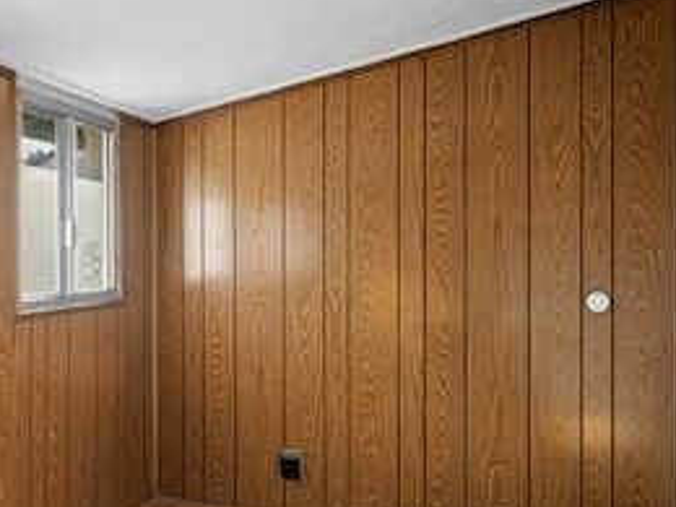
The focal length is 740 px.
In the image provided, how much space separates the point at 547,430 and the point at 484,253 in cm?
80

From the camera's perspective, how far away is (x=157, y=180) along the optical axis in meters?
4.03

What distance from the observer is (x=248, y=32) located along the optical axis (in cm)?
286

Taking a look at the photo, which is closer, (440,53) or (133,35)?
(133,35)

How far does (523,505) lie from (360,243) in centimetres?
135

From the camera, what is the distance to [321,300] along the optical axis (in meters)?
3.78

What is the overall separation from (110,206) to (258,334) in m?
1.01

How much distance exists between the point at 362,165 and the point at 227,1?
1.38 m

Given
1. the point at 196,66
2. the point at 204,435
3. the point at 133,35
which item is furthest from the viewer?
the point at 204,435

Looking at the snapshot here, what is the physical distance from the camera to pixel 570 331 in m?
3.54

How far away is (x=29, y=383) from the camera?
2764mm

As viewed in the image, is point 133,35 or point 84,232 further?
point 84,232

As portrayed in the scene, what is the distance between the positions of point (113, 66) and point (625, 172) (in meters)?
2.16

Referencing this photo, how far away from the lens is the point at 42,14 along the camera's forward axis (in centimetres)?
224

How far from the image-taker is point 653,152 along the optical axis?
3.44 meters

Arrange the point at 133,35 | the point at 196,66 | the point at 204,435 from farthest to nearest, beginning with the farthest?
the point at 204,435, the point at 196,66, the point at 133,35

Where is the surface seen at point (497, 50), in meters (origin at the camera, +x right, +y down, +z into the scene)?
(0.66, -0.90, 3.58)

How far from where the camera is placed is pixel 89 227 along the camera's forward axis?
138 inches

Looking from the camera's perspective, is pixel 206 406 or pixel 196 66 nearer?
pixel 196 66

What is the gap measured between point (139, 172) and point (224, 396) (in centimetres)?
128

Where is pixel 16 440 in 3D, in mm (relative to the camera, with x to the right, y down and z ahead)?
(-1235, 733, 2670)

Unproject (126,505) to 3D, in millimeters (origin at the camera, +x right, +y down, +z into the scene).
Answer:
(-1067, 1276, 3609)

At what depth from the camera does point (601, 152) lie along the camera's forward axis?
350 cm
